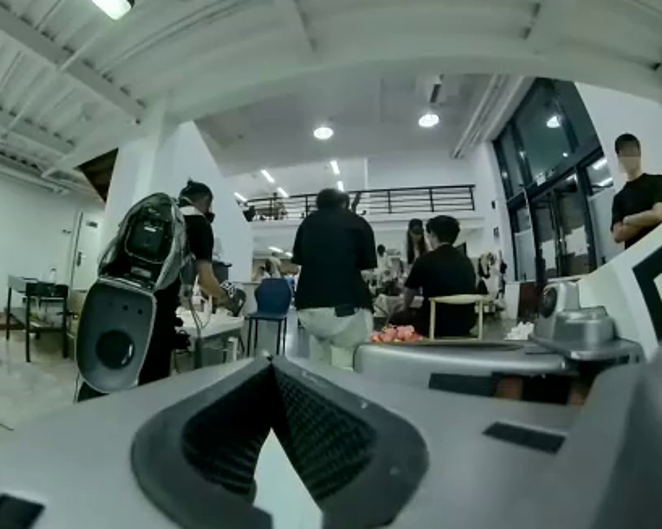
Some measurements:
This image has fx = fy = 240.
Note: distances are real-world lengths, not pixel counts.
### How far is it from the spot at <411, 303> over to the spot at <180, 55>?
Around 2.79 m

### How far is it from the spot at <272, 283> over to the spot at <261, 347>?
Around 0.77 m

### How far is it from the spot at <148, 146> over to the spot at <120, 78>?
Around 0.77 m

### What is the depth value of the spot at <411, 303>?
Around 1.99 m

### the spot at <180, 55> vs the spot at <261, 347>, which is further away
The spot at <261, 347>

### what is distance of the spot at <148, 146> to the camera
Around 1.65 m

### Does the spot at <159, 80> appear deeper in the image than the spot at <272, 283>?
No

